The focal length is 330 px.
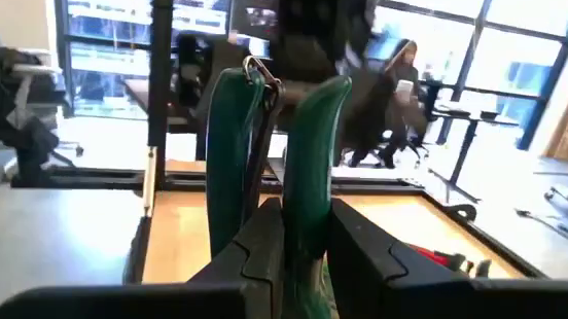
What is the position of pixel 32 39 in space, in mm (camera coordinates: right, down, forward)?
(-2152, -1025, 2755)

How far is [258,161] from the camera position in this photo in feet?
0.363

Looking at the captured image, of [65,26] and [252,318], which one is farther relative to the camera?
[65,26]

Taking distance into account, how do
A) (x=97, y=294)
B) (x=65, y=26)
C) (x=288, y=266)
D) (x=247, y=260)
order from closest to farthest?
(x=97, y=294), (x=247, y=260), (x=288, y=266), (x=65, y=26)

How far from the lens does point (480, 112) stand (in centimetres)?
283.6

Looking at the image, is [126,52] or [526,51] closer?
[126,52]

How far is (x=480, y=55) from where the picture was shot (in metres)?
4.159

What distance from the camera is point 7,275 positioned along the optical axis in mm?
1464

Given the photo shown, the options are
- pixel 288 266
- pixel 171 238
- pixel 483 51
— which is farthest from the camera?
pixel 483 51

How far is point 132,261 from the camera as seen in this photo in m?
0.539

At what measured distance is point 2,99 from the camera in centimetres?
60.0

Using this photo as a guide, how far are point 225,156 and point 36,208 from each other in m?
2.368

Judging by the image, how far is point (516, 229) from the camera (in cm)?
267.0

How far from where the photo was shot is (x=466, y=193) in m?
3.195

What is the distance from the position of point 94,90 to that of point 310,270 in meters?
3.863

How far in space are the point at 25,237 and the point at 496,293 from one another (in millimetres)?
2205

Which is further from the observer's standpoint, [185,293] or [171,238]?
[171,238]

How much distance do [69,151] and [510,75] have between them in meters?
5.099

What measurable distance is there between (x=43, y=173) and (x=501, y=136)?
523.0 centimetres

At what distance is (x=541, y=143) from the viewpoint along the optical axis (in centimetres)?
463.9

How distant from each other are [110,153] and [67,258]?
1243 mm

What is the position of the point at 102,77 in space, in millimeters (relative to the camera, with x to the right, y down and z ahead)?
(-1851, -834, 3324)

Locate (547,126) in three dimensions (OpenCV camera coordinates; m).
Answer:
(3.585, -0.456, 4.573)
